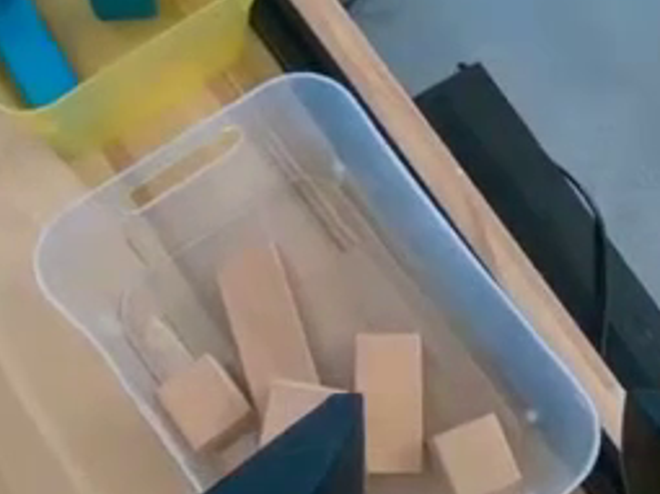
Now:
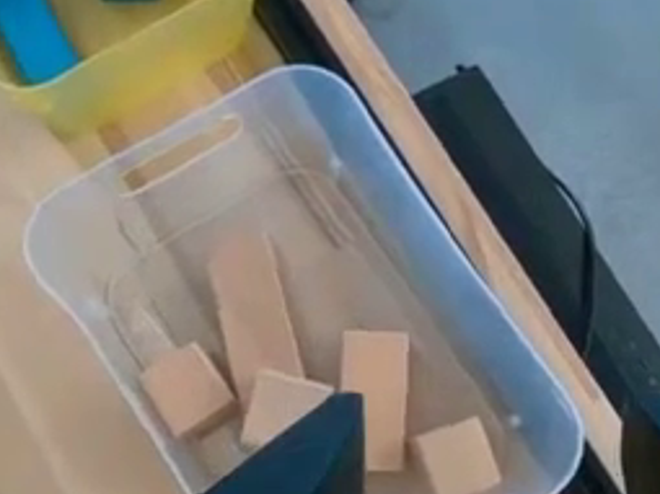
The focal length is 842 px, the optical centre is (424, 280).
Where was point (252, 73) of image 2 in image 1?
[251, 84]
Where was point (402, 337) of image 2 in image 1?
[414, 338]
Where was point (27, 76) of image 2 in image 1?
[29, 99]
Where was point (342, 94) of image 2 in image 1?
[341, 99]
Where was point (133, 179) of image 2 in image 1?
[139, 196]
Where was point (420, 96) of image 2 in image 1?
[421, 97]
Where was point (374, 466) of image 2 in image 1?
[386, 467]
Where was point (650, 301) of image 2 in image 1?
out of view
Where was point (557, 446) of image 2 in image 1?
[575, 440]
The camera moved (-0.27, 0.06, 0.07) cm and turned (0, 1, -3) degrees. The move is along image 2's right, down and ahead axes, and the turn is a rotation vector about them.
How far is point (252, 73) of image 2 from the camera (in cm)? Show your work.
Match in image 1: (251, 84)
Lens distortion: small
Without the rotation = (251, 84) rotated by (0, -1, 3) degrees = (246, 74)
Shift in x = 246 - 252 = -6 px, too small to triangulate
Depth by eye ≈ 42.2 cm
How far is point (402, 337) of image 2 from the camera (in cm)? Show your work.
Match in image 1: (414, 338)
Lens distortion: small
Without the rotation = (414, 338) rotated by (0, -1, 3) degrees = (396, 337)
Shift in x = 396 - 402 = -6 px, too small to triangulate
Depth by eye ≈ 37.9 cm
